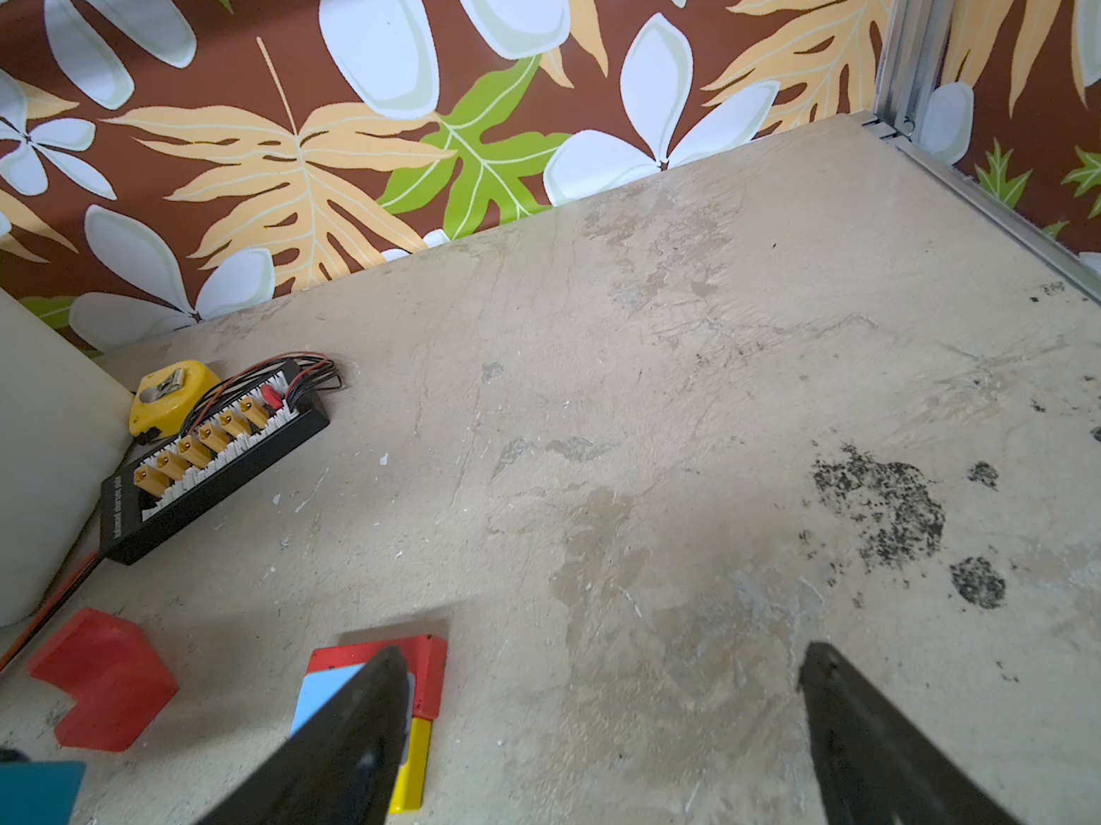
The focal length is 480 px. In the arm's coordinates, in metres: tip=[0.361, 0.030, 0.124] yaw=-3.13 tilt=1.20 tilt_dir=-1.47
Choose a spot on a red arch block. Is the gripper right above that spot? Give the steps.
Red arch block: pixel (98, 658)
Going straight down, the gripper lands at: (667, 755)
Error right in the picture ~ -0.282 m
Error up in the picture ~ 0.046 m
Picture right, in the arm's axes = (cos(yaw), sin(yaw)) = (cos(-3.13), sin(-3.13)) = (-1.000, -0.012)
Picture up, in the arm's axes = (-sin(yaw), cos(yaw)) = (0.012, -1.000)
Move = error right * picture right + error up * picture up = -0.282 * (-1.000, -0.012) + 0.046 * (0.012, -1.000) = (0.283, -0.043) m
Target = tip + move = (0.361, 0.030) + (0.283, -0.043) = (0.644, -0.013) m
Distance to move = sqrt(0.283**2 + (-0.043)**2) = 0.286 m
Lined up (within 0.02 m)? 0.286 >= 0.02, so no
